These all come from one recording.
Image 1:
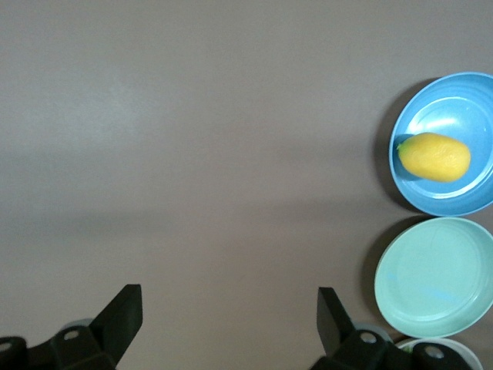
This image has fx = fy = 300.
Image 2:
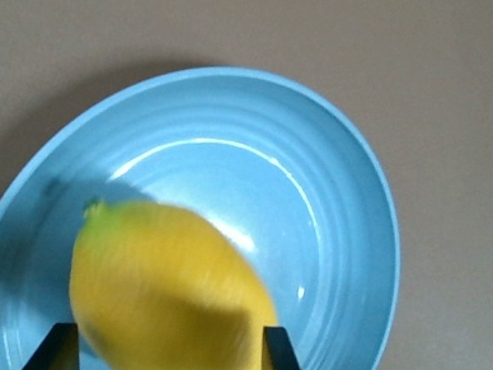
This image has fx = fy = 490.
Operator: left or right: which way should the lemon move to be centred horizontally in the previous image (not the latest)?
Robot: left
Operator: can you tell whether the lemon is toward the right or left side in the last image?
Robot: left
